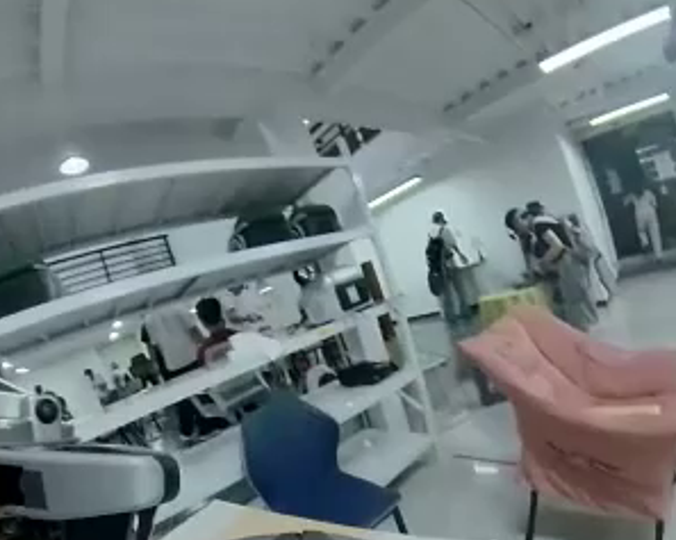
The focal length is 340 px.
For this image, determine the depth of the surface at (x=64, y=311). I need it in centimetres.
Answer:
95.9
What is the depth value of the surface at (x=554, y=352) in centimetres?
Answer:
131.7
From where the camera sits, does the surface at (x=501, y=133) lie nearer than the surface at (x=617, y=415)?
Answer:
No
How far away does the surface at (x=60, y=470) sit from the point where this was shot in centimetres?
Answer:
11.2
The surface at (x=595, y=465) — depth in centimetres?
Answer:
81.5
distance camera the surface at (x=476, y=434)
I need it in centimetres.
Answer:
213.4
